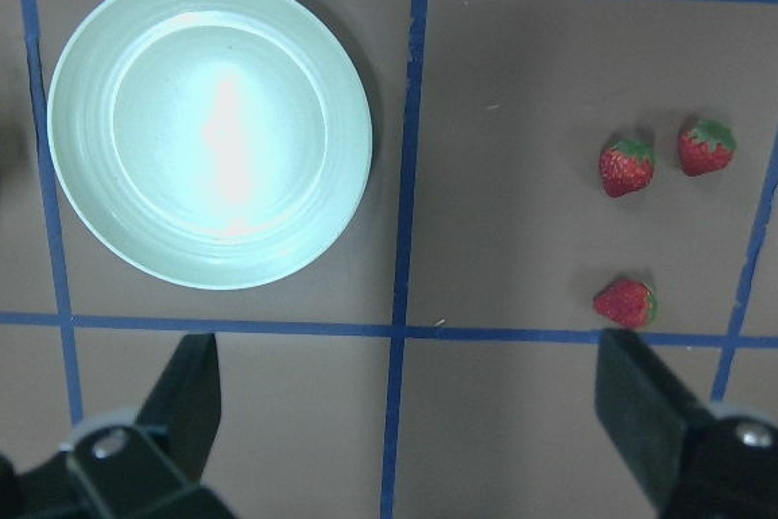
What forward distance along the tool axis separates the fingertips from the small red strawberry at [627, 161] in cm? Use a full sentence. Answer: The forward distance from the fingertips along the tool axis to the small red strawberry at [627, 161] is 23.7 cm.
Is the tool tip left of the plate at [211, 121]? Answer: No
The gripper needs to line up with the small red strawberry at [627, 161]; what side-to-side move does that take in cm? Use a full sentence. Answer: The sideways correction needed to align the end effector with the small red strawberry at [627, 161] is 14.6 cm to the right.
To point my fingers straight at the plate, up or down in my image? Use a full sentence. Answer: In the gripper's camera frame, the direction toward the plate is up.
